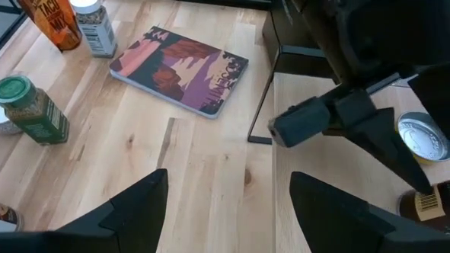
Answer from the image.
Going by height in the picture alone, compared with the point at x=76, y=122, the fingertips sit lower.
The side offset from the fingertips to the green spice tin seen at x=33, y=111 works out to 24 cm left.
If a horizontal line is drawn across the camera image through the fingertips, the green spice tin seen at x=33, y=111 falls above it.
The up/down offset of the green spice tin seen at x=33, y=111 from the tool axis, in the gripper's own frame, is 2 cm down.
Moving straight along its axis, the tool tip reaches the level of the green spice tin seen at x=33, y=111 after 21 cm.
